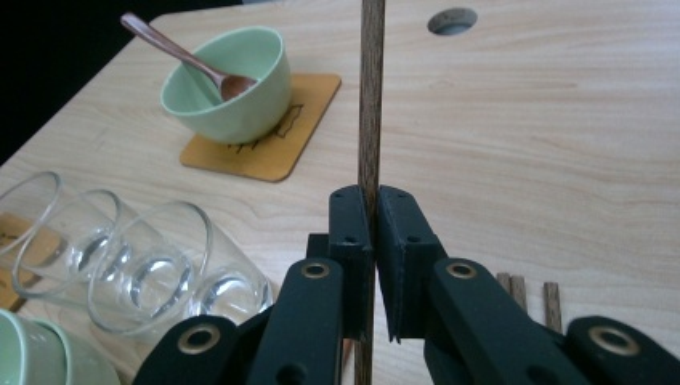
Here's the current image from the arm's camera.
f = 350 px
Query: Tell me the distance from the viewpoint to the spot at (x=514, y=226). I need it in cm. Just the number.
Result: 22
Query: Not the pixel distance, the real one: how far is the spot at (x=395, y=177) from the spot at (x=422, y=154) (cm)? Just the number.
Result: 3
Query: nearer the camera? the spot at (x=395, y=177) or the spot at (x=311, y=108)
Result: spot at (x=395, y=177)
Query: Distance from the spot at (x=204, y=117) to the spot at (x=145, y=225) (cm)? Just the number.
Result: 11
